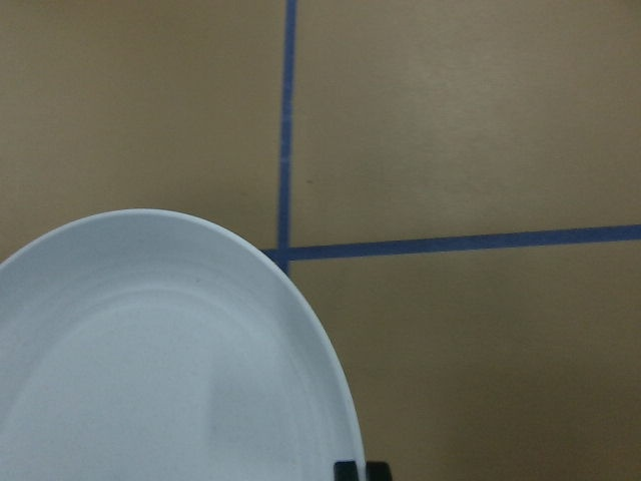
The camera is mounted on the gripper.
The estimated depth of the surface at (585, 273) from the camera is 29.8 centimeters.
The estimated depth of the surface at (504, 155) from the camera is 33.5 centimeters.
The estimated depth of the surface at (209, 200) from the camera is 38.6 centimeters.
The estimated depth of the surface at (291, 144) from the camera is 38.2 centimeters.
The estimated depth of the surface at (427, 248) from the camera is 32.9 centimeters.
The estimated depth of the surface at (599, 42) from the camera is 34.3 centimeters.
